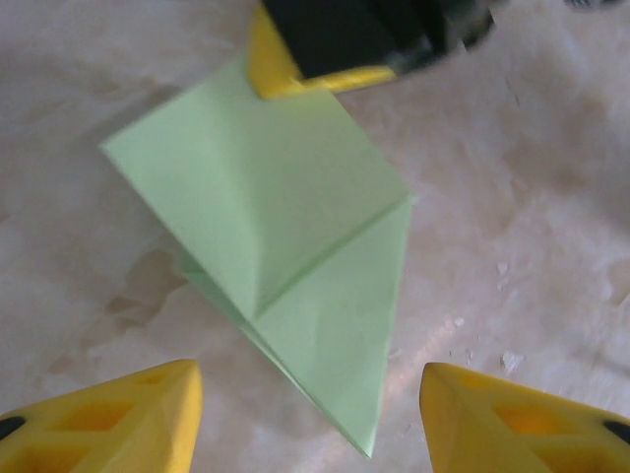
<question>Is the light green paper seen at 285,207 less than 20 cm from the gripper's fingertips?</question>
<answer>Yes</answer>
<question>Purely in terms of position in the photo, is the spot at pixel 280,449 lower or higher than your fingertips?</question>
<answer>Lower</answer>
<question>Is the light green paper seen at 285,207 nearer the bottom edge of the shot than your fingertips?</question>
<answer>No</answer>
